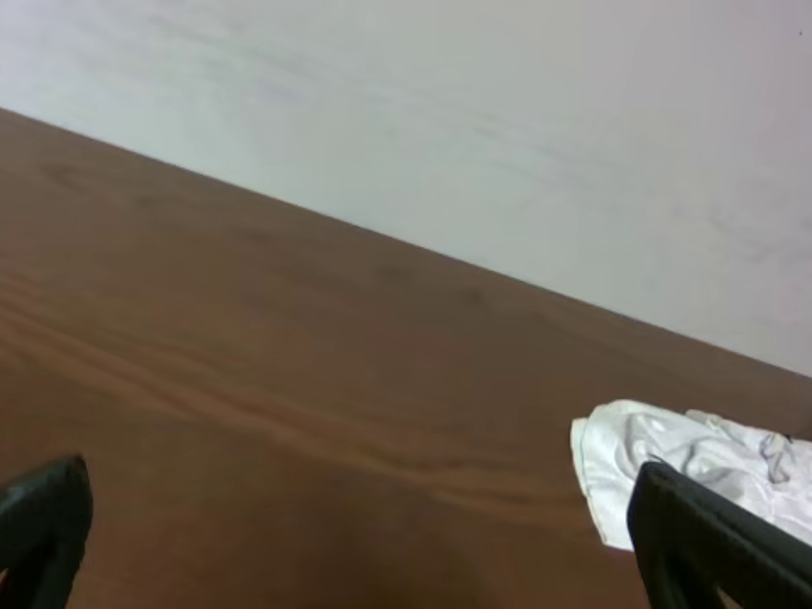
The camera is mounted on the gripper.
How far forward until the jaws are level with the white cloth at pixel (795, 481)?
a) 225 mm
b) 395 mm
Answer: a
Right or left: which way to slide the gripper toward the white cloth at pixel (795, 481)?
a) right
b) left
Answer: a
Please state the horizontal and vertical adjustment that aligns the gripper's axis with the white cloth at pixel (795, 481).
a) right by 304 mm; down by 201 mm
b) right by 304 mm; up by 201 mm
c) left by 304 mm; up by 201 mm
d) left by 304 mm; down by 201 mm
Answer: a
